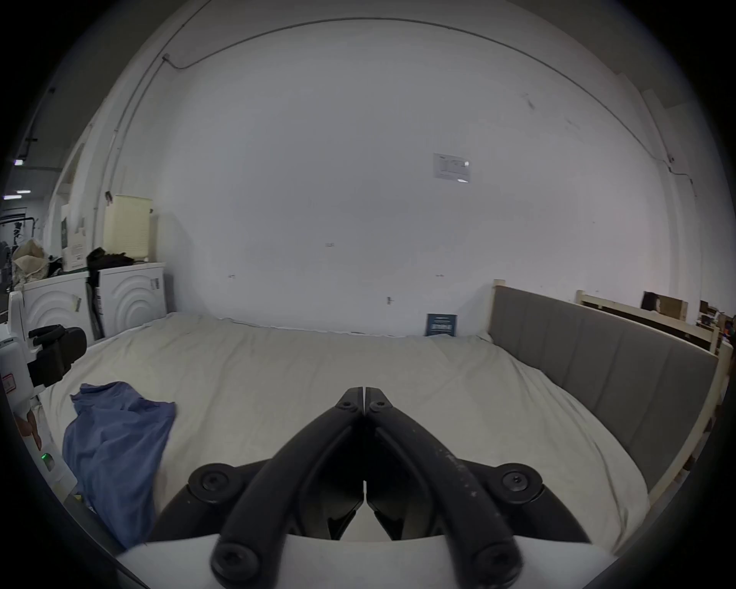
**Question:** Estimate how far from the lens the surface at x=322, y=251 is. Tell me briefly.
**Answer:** It's about 116.3 cm away.

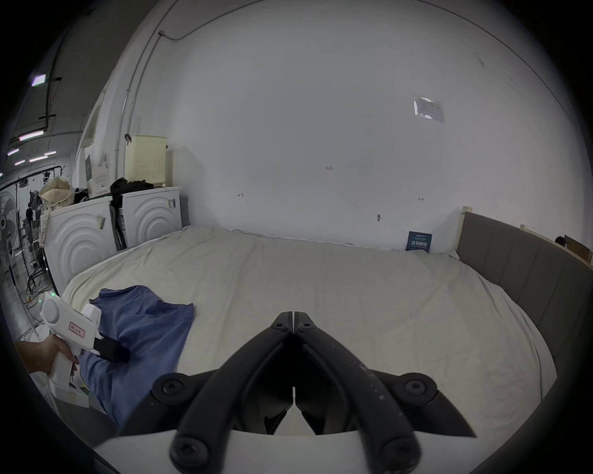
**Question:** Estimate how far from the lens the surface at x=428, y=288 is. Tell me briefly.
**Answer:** It's about 51.9 cm away.

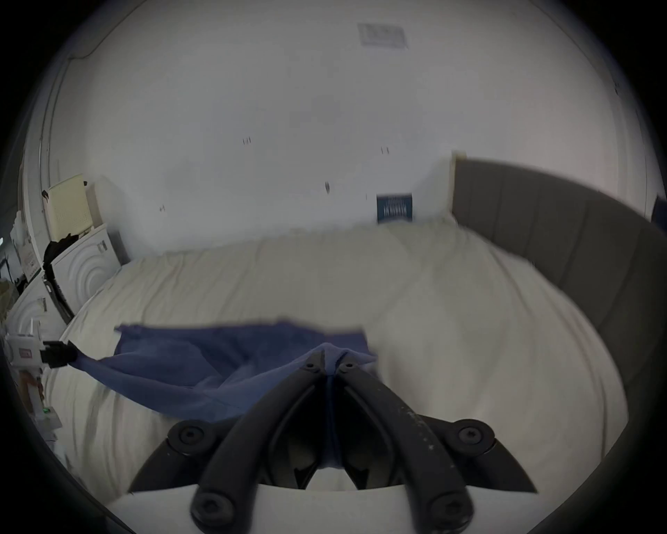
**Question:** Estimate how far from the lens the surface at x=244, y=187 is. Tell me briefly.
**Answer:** It's about 82.9 cm away.

